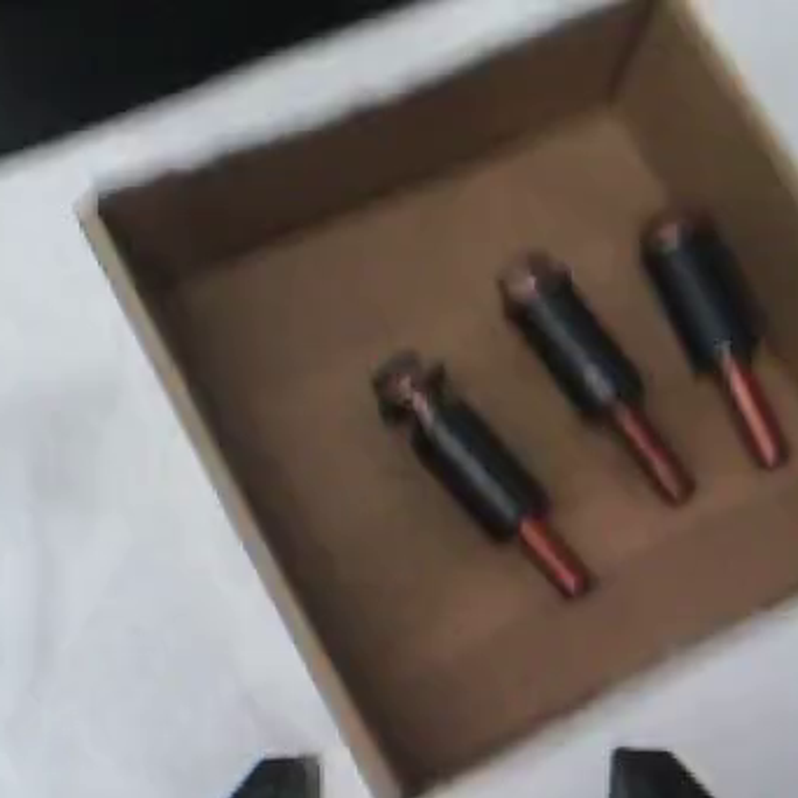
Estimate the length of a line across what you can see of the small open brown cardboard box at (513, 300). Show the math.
Actual size ≈ 16.5 cm
Edge pixels: (406, 93), (692, 647)
Size in the image = √((692 − 406)² + (647 − 93)²) = 623 px
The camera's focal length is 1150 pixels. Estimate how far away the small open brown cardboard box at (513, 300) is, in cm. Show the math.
Depth = focal length × actual size / size in the image = 1150 × 16.5 / 623 = 30.5 cm
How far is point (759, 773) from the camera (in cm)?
29.2
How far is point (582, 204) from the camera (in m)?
0.338
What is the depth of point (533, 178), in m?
0.339
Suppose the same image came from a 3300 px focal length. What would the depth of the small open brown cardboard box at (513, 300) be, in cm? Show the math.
Depth = focal length × actual size / size in the image = 3300 × 16.5 / 623 = 87.4 cm
